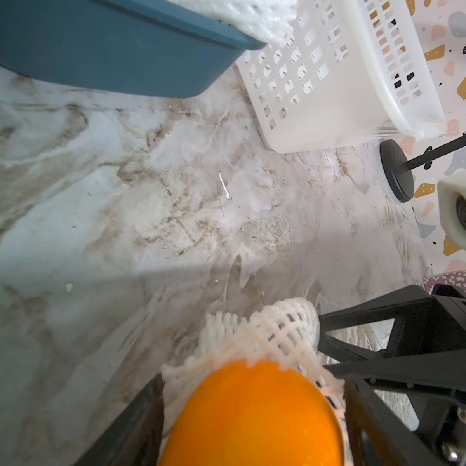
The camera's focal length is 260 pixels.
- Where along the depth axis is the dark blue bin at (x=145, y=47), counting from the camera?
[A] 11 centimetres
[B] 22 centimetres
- A
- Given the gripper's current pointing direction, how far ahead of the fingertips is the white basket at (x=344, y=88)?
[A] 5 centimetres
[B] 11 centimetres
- B
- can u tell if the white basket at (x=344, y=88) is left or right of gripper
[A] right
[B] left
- A
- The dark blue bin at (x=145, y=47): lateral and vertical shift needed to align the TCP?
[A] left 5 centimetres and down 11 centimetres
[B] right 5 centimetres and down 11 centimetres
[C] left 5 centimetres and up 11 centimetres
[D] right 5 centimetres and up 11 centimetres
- C
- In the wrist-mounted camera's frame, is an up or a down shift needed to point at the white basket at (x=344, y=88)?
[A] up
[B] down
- A
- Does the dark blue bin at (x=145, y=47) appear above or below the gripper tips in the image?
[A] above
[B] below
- A
